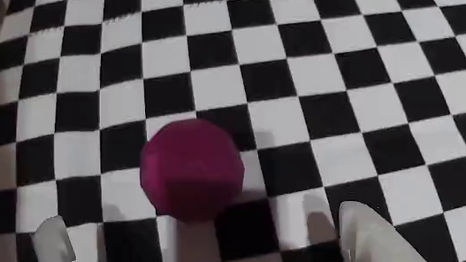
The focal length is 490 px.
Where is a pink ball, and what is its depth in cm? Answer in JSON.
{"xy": [192, 168], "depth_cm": 14.3}
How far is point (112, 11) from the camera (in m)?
0.212
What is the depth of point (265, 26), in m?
0.212
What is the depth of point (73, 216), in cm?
15.9
